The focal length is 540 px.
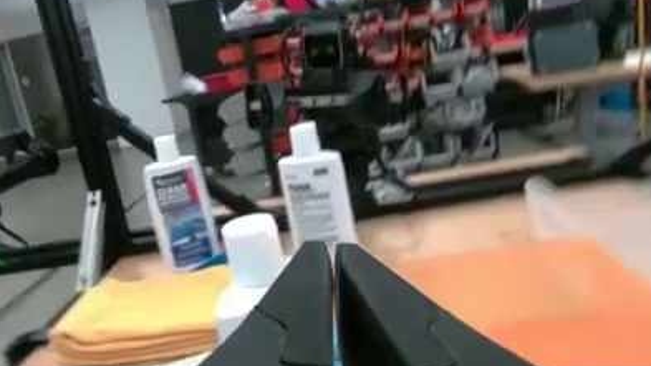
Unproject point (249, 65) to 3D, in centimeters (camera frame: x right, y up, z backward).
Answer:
(-39.2, 59.8, -267.7)

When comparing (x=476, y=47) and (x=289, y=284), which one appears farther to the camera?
(x=476, y=47)

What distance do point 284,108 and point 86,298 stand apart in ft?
0.954

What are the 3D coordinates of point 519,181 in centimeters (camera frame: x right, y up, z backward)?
(25.9, 0.3, -74.4)

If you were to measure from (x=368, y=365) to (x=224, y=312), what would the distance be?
17.4 cm

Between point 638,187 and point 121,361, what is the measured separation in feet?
2.045

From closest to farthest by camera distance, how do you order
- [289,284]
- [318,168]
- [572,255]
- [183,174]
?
[289,284], [572,255], [318,168], [183,174]

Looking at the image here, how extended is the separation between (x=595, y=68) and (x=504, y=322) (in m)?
2.014

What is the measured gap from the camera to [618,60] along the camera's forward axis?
219.6 centimetres

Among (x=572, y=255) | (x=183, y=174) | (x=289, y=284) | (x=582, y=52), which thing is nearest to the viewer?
(x=289, y=284)

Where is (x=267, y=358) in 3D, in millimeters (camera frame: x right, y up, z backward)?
(-7, -20, -61)

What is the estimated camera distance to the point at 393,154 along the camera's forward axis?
232.6 centimetres

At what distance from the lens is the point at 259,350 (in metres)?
0.063

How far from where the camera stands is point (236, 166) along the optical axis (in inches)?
114.72

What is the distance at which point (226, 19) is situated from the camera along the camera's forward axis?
2615 millimetres

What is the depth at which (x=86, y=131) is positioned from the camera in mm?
711

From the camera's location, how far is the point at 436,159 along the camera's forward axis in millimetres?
2300

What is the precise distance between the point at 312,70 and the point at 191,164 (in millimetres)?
182

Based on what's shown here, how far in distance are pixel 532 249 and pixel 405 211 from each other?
1.063 feet

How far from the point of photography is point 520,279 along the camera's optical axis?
42.5 centimetres

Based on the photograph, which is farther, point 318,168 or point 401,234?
point 401,234

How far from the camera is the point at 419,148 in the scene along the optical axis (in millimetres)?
2326
